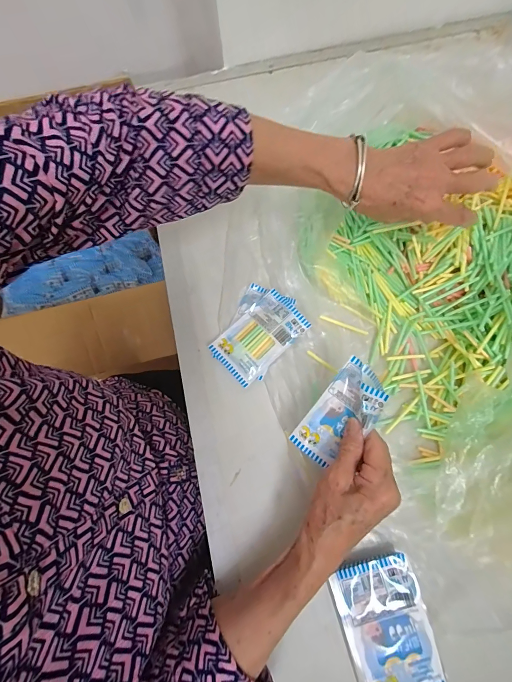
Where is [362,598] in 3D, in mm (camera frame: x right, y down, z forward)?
(97, 235, 294)

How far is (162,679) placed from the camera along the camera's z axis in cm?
26.4

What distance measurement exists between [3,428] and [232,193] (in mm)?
255

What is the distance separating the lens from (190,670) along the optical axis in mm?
259

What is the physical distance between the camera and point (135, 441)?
33.2 cm

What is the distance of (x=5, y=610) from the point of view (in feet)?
0.522

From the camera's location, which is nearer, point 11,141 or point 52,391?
point 11,141

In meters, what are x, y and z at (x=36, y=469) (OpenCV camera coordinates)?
(-0.144, 0.085, 0.213)

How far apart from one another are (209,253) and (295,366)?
182mm

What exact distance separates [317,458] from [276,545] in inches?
3.89

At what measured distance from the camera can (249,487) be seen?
1.125 ft

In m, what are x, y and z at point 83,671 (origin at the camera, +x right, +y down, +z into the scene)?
(-0.104, 0.201, 0.197)

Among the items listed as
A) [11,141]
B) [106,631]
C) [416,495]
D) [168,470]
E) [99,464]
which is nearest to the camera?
[11,141]

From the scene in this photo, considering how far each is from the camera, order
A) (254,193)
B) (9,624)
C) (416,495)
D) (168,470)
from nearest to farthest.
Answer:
(9,624) < (416,495) < (168,470) < (254,193)

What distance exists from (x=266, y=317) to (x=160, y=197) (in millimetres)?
168

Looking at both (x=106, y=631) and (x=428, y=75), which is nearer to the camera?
(x=106, y=631)

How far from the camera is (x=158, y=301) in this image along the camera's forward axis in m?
0.544

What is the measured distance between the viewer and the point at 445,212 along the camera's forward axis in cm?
30.5

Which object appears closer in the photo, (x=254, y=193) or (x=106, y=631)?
(x=106, y=631)

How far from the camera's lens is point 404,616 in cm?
28.8

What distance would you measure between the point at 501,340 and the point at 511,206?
0.157 metres

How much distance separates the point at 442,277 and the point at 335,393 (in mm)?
193

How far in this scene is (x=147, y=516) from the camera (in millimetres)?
301
